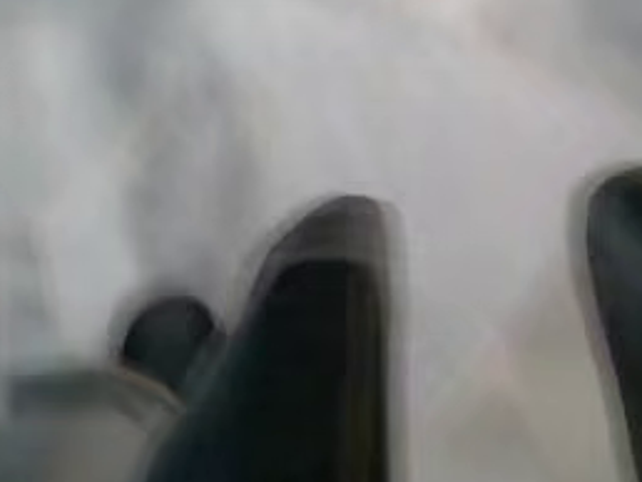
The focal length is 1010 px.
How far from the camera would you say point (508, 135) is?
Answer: 0.643 meters
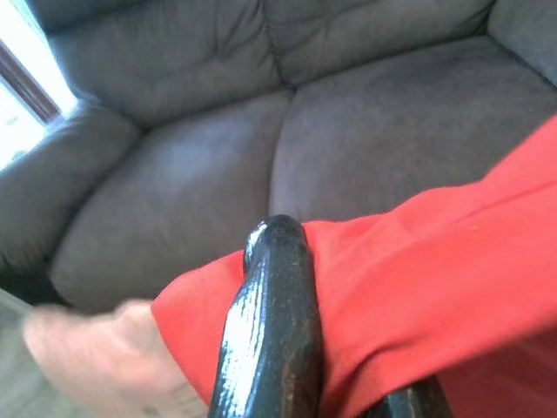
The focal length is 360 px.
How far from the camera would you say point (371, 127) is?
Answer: 0.581 meters
